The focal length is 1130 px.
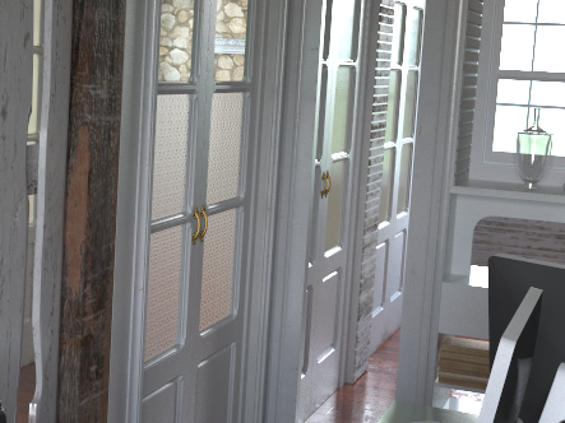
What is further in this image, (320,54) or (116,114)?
(320,54)

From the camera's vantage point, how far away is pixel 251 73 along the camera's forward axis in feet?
13.2

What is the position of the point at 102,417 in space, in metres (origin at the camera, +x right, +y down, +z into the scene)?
(-0.48, 0.55, 2.99)

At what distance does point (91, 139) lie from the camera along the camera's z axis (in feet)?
9.05

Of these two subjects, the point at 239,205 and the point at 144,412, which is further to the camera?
the point at 239,205

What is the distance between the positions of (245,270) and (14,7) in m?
1.91

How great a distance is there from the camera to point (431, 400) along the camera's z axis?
4.22 meters

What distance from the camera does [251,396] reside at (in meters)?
4.27

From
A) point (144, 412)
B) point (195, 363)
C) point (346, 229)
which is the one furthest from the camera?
point (346, 229)

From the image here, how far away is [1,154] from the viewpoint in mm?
2443

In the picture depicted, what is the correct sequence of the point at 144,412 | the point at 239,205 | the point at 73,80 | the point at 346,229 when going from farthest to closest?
the point at 346,229 → the point at 239,205 → the point at 144,412 → the point at 73,80

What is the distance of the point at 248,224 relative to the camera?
414cm

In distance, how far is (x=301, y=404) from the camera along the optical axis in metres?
5.11

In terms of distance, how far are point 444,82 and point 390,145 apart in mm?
2337

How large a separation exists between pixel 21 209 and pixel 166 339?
3.56 feet

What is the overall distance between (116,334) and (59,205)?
463mm

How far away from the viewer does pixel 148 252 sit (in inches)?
122

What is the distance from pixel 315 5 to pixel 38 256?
1.89 meters

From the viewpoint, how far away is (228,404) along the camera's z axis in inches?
164

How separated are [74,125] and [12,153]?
0.30 m

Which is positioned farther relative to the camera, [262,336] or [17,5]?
[262,336]

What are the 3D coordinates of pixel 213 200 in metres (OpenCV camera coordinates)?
(-0.23, -0.04, 3.81)

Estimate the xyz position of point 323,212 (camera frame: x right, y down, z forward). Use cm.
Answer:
(18, 0, 514)
